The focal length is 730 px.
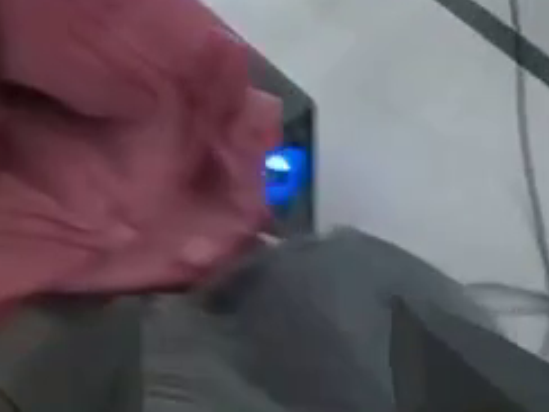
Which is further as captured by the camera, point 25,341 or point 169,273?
point 169,273

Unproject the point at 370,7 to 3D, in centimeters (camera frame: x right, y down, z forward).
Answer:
(24.5, -51.8, 193.1)

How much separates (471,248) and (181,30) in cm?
129.1

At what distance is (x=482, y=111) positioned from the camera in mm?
1698

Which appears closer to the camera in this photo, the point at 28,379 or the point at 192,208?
the point at 28,379

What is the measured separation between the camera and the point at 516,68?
5.801ft

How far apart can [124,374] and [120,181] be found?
0.770 ft

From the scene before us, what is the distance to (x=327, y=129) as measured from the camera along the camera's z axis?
1698mm

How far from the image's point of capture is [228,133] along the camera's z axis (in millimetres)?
348

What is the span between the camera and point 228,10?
1.968 metres

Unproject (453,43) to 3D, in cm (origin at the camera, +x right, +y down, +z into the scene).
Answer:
(43.3, -39.8, 182.9)

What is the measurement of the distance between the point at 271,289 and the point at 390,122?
4.829 ft

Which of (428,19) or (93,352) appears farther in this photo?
(428,19)

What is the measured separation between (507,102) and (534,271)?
1.447 feet

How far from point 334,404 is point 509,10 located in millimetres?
1845

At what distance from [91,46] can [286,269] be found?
112 millimetres

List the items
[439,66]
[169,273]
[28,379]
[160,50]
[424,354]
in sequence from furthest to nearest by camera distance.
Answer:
[439,66], [169,273], [160,50], [424,354], [28,379]

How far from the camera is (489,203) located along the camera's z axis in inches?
61.07

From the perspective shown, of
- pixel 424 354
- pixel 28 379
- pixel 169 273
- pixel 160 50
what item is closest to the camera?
pixel 28 379

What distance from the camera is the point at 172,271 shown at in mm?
320

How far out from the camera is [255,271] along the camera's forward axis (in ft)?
0.952

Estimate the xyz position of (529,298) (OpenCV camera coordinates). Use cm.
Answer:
(47.7, 17.4, 142.2)

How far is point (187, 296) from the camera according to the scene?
0.307 m
